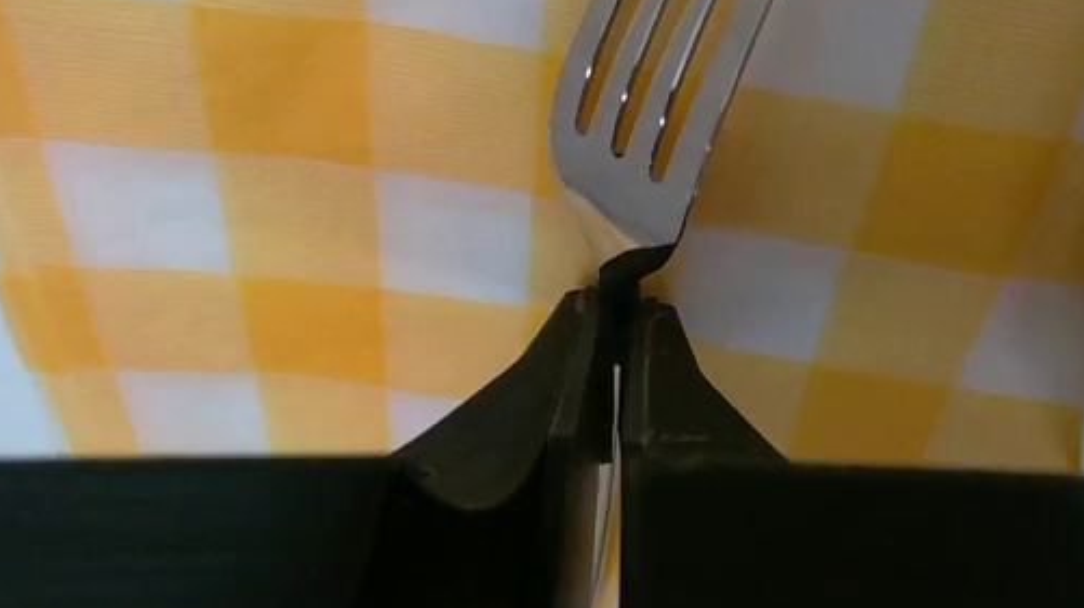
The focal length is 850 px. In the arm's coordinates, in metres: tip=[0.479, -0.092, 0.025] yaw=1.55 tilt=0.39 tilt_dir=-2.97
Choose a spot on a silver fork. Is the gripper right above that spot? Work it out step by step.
Silver fork: at (630, 206)
Spot straight below the gripper: (616, 319)
Gap right in the image ≈ 0.003 m
Gap up in the image ≈ 0.027 m
Image right, in the arm's axes = (cos(yaw), sin(yaw)) = (cos(1.55), sin(1.55)) = (0.021, 1.000)
Image up, in the arm's axes = (-sin(yaw), cos(yaw)) = (-1.000, 0.021)
Move = gap right × image right + gap up × image up = 0.003 × (0.021, 1.000) + 0.027 × (-1.000, 0.021) = (-0.027, 0.004) m
Goal = tip + move = (0.479, -0.092) + (-0.027, 0.004) = (0.452, -0.088) m
Distance to move = √((-0.027)² + 0.004²) = 0.027 m
Lined up (within 0.02 m)? 0.027 ≥ 0.02, so no
